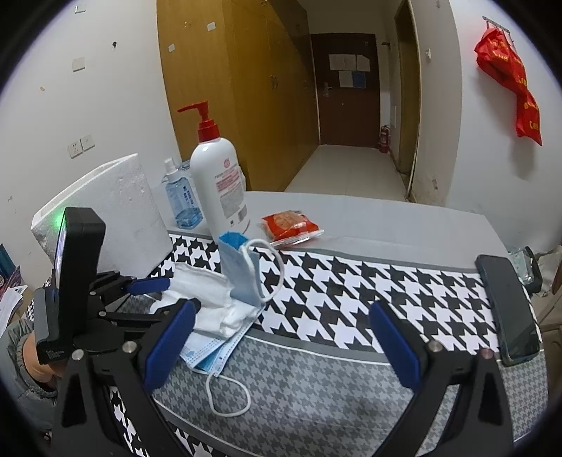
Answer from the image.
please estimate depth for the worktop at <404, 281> 0.21 m
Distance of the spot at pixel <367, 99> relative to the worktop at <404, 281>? 3.54 m
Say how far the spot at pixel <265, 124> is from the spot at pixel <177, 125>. 0.68 m
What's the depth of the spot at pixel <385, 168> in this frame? 2.41 m
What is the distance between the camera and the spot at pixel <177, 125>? 1.30 m
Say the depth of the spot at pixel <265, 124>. 1.52 m
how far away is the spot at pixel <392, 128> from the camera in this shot 2.53 m
